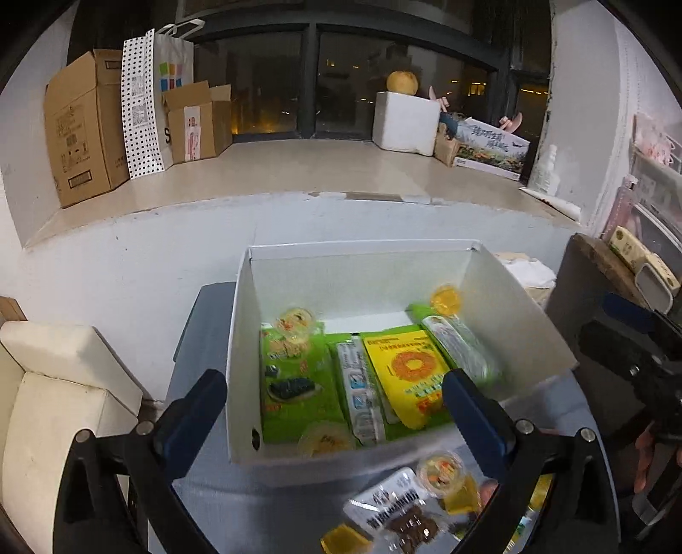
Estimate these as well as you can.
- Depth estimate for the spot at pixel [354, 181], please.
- 40.6 cm
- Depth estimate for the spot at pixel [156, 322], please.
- 46.1 cm
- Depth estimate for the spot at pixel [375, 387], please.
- 25.0 cm
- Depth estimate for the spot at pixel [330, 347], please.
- 29.2 cm
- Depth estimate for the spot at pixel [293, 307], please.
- 31.5 cm
